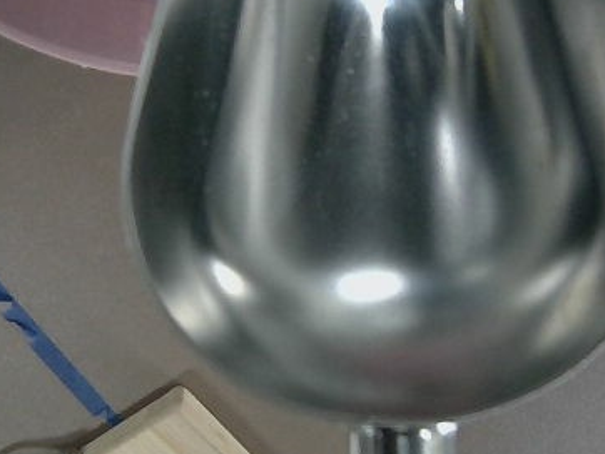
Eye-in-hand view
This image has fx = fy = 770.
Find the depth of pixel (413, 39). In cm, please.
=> 10.9 cm.
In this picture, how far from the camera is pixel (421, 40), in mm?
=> 109 mm.
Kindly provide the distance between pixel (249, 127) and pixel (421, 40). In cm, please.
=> 2.7 cm.
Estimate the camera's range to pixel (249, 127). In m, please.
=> 0.109 m.
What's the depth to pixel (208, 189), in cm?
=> 11.1 cm.
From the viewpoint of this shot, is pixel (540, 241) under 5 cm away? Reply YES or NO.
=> NO.
